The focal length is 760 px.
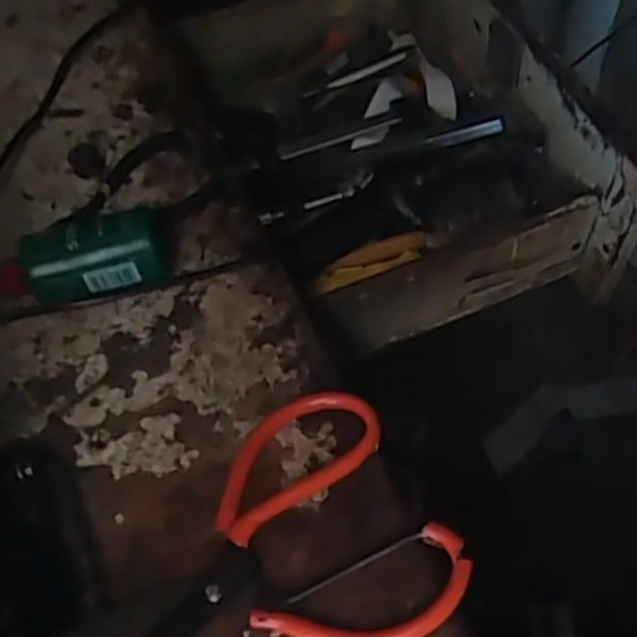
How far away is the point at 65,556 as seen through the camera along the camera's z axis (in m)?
0.38

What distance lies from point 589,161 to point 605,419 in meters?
0.71

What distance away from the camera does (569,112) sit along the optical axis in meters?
0.57

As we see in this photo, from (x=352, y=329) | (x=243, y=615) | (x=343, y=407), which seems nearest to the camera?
(x=243, y=615)

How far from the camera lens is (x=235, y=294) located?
1.477ft

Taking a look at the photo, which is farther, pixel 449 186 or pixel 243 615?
pixel 449 186

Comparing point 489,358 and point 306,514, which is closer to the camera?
point 306,514

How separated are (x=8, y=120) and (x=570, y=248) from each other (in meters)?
0.41

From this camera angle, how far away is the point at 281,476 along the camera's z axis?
0.39 meters

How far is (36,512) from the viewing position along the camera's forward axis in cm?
38.9

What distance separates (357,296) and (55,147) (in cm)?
21.9

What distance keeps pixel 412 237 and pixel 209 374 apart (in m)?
0.23

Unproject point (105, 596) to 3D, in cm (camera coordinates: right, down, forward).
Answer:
(-10.3, 13.5, 36.6)

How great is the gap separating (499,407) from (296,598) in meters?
0.89

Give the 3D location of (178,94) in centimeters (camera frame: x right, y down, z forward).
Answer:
(-9.5, -15.2, 54.9)

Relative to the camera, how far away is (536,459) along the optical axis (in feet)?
3.64

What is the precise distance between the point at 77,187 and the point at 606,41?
845 mm

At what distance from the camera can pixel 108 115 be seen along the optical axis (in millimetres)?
532

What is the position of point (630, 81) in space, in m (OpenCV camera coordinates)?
(0.492, -0.373, 1.193)

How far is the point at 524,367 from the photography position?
1.17 m

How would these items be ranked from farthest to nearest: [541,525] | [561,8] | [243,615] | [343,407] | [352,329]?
[561,8], [541,525], [352,329], [343,407], [243,615]

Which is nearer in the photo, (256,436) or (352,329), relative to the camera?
(256,436)

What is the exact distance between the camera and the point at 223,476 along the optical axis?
39.1 centimetres
